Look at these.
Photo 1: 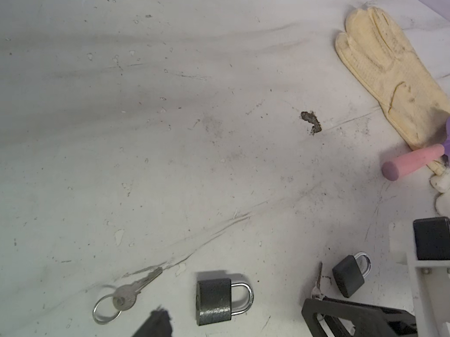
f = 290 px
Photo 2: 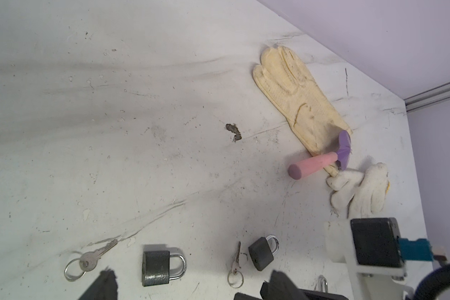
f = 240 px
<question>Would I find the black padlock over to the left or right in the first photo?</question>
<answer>right</answer>
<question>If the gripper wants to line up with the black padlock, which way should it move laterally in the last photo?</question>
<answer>left</answer>
